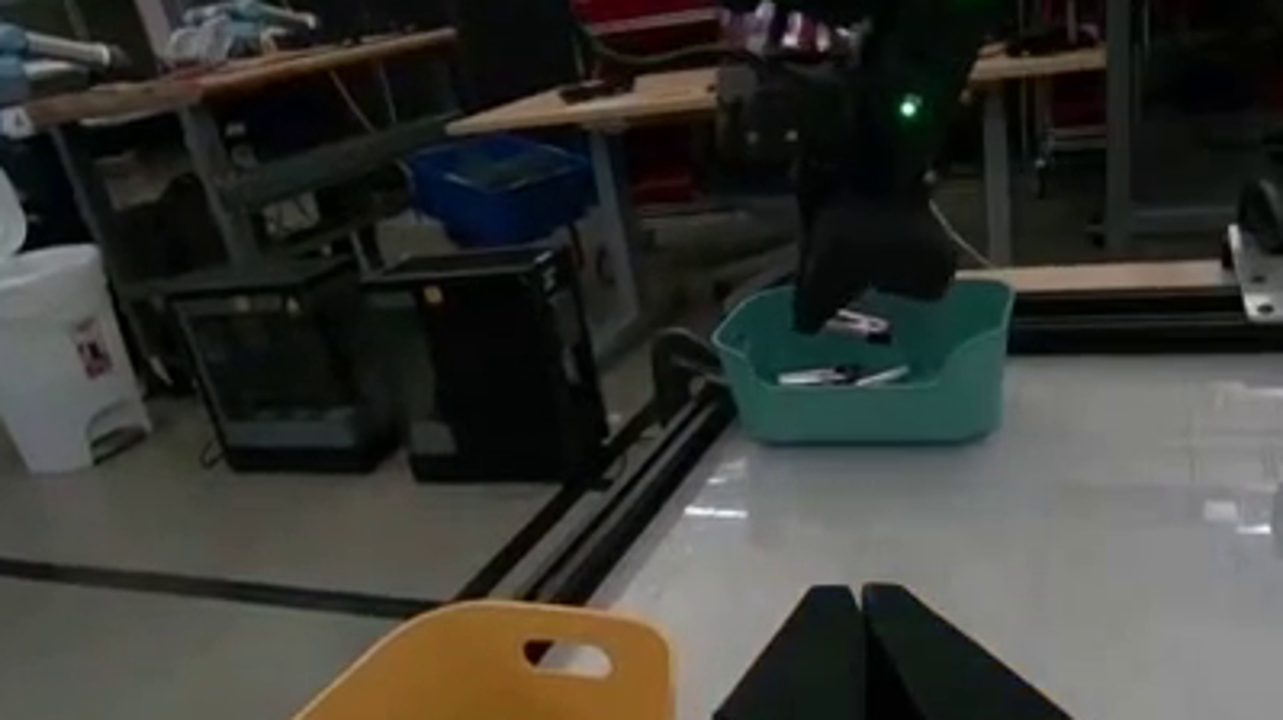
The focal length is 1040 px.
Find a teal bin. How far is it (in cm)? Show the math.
Pixel: (934, 409)
Opposite edges: (725, 361), (1004, 361)
Apparent span = 1004 − 725 = 279 px
Physical span ≈ 14.5 cm
Depth = focal length × physical span ÷ apparent span = 1040 × 14.5 ÷ 279 = 54.1 cm
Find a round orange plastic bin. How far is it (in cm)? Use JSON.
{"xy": [442, 699], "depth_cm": 34.1}
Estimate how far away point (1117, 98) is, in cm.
243.4
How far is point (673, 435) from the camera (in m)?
0.57
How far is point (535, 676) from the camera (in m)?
0.34
